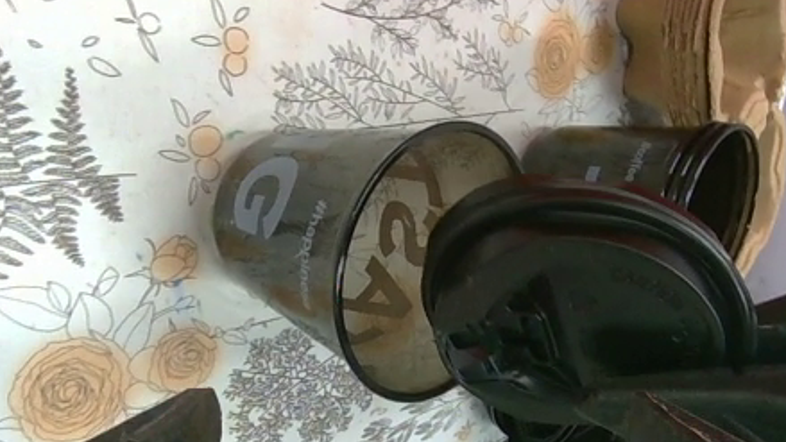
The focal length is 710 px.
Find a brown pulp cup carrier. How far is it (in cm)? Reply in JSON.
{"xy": [713, 31], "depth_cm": 35.3}
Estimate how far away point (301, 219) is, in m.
0.203
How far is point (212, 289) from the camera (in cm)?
26.9
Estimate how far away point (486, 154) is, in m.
0.228
